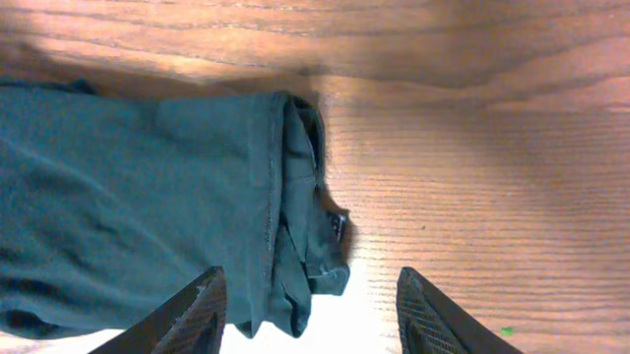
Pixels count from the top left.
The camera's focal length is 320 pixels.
Question: The garment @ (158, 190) sits on which side of the fingers, left or right? Reply in plain English.
Answer: Left!

Question: If the gripper moves 0.037m in the direction it points, is it still short of the garment, or not?
Answer: Yes

